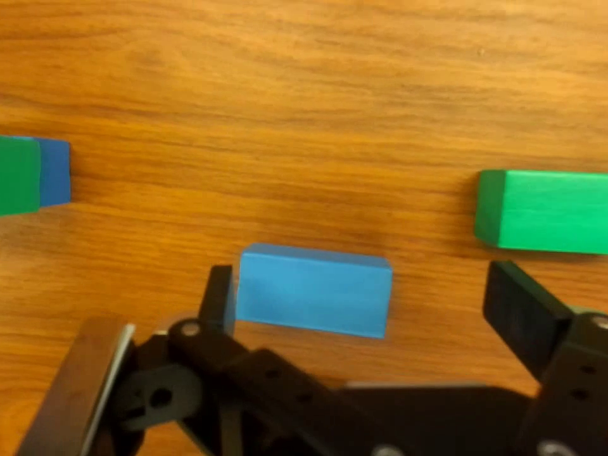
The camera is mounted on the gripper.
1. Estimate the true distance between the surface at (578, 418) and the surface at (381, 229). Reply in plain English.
Roughly 135 mm.
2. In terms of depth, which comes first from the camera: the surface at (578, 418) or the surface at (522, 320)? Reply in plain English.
The surface at (578, 418) is closer.
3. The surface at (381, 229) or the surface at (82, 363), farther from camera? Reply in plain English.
I'd go with the surface at (381, 229).
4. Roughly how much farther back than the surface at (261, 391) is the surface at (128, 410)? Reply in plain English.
Roughly 22 mm.
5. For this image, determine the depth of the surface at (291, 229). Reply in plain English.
About 213 mm.
